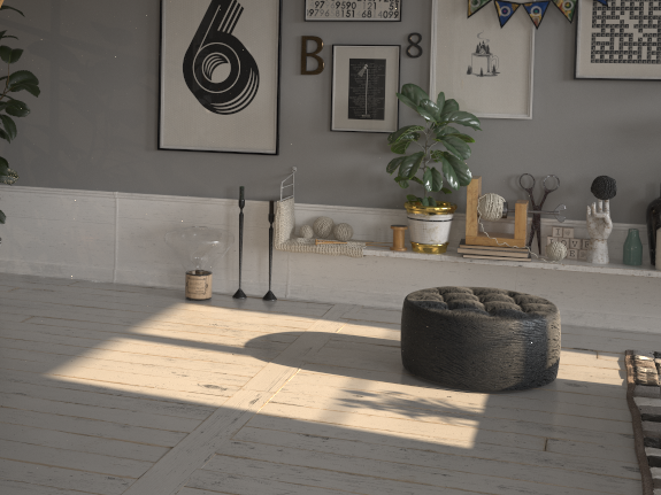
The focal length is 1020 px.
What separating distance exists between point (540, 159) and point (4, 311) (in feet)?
10.5

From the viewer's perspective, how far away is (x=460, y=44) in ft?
19.3

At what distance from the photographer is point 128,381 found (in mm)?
4589

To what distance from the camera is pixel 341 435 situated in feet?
13.3

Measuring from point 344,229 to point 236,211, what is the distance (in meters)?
0.75

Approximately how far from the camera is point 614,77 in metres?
5.73

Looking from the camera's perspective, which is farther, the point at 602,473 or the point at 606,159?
the point at 606,159

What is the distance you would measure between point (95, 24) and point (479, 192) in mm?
2690

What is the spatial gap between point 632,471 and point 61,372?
2.45 m

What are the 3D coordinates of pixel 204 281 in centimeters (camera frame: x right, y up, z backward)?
(-77, -21, -620)

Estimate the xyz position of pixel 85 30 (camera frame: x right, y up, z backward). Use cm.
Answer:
(-160, 142, -647)

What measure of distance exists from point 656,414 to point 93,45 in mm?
4056

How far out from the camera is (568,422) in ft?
14.2

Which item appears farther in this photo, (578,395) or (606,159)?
(606,159)

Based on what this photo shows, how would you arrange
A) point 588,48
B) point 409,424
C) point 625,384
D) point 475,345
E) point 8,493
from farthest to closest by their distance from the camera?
point 588,48
point 625,384
point 475,345
point 409,424
point 8,493

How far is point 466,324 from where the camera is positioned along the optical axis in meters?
4.60

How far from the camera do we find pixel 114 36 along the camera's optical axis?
6.42m

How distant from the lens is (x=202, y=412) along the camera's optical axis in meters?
4.23

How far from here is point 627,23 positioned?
18.6ft

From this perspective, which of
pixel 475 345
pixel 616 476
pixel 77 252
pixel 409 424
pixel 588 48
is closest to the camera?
pixel 616 476

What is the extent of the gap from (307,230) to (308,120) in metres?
0.68

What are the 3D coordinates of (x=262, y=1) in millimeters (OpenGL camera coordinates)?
(-413, 1510, -6131)
